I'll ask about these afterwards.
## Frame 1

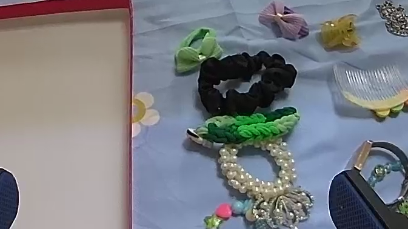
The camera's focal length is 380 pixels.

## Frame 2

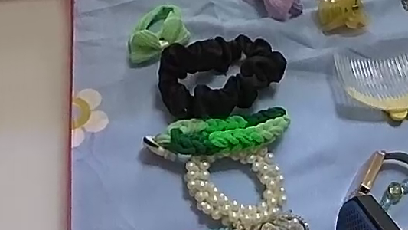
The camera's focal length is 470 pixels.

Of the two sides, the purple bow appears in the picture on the right.
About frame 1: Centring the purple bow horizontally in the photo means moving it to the left.
